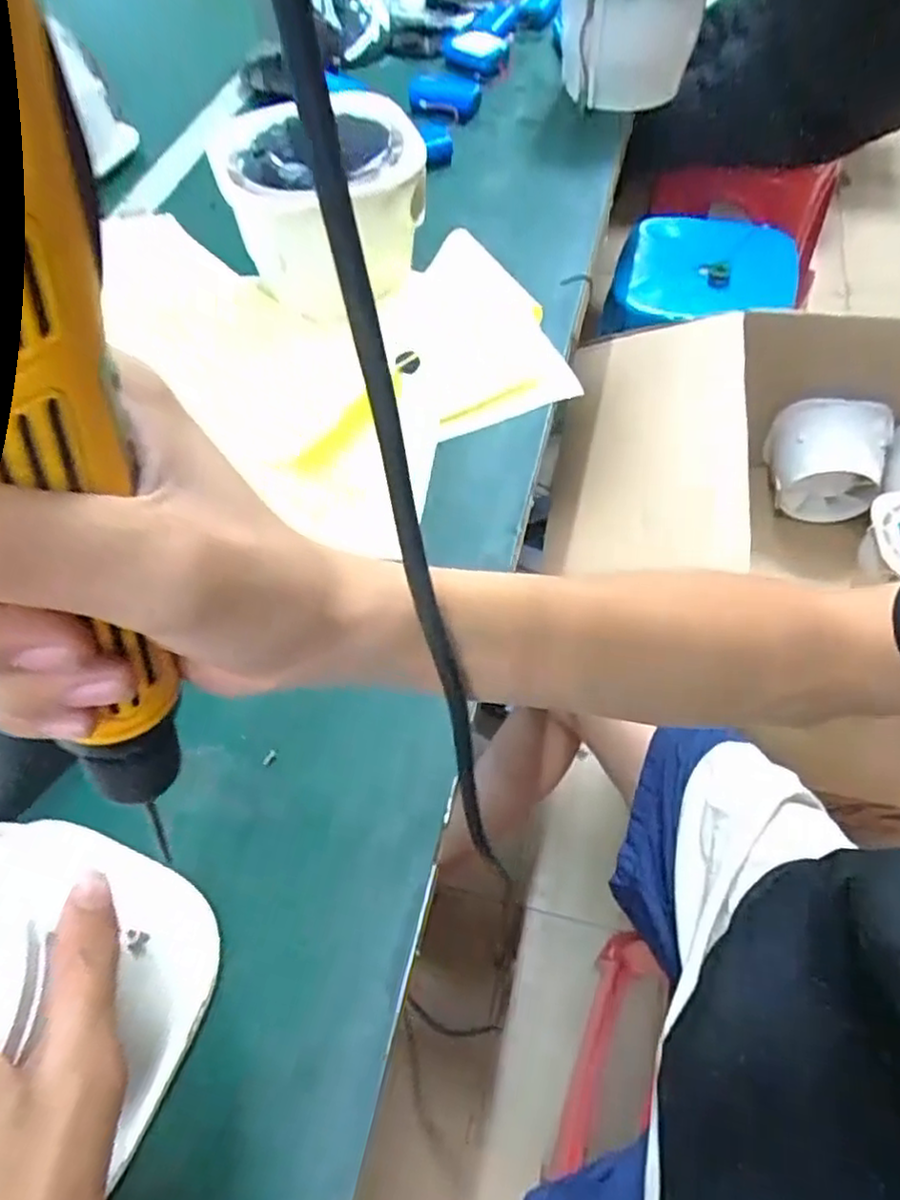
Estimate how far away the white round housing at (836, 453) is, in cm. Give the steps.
Edges: (763, 459), (887, 459)
True size: about 16.2 cm
Size in pixels = 887 - 763 = 124 px
Focal length: about 700 px
Depth = focal length * true size / size in pixels = 700 * 16.2 / 124 = 91.5 cm
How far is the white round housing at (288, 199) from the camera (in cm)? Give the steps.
Edges: (330, 94), (330, 322)
True size: about 16.0 cm
Size in pixels = 322 - 94 = 228 px
Depth = focal length * true size / size in pixels = 700 * 16.0 / 228 = 49.1 cm
